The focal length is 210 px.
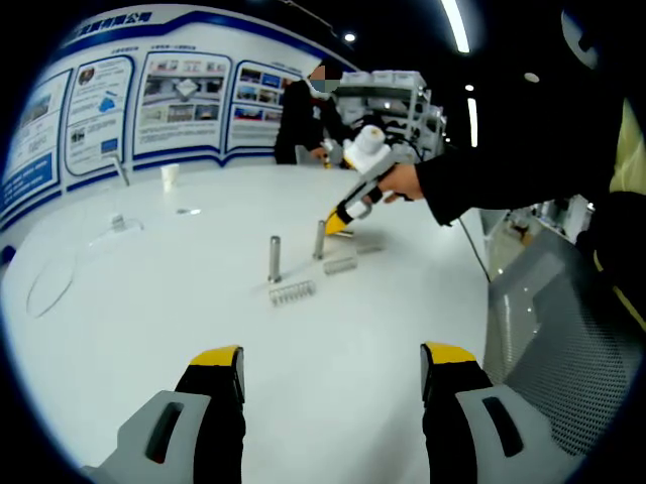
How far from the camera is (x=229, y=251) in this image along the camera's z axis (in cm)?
29.6

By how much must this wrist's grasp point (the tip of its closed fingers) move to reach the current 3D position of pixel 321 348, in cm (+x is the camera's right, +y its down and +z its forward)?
(-0.9, 3.2, 6.2)

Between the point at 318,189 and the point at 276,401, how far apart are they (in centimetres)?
70.3

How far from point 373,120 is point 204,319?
252.9 centimetres

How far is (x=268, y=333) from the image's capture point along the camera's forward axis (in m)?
0.184

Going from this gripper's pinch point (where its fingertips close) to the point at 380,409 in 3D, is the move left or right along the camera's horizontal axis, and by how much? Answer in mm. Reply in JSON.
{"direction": "right", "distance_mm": 36}

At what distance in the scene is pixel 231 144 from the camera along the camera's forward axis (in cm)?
194.7

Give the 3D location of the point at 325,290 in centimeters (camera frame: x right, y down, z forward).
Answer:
(-0.3, 5.1, 25.4)

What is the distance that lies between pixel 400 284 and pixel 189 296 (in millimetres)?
270

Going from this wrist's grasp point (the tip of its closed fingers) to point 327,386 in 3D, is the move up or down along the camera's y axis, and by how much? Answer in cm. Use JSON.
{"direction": "down", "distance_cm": 5.1}

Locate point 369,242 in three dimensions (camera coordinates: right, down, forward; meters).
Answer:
(0.078, -0.010, 0.398)

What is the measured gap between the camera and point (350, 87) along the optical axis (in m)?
2.166

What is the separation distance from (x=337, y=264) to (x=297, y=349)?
0.154 meters

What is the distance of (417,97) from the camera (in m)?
1.897

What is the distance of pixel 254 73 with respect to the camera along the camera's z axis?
5.419 ft

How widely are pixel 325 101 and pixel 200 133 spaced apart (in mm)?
1284

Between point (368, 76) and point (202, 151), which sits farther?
point (368, 76)

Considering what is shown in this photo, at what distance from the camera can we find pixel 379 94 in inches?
86.54

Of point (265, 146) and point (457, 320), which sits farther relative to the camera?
point (265, 146)

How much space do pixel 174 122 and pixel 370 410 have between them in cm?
227.0

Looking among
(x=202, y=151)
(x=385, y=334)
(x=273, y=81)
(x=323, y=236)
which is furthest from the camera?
(x=273, y=81)

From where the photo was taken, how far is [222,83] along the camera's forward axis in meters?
1.468

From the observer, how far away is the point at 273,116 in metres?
2.159

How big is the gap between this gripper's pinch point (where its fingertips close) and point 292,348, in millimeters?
74

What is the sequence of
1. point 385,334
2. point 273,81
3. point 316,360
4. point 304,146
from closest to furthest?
point 316,360 < point 385,334 < point 304,146 < point 273,81

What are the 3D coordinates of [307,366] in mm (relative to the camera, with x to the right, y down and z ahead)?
(-17, 98, 158)

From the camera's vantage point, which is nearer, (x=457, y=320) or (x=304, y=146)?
(x=457, y=320)
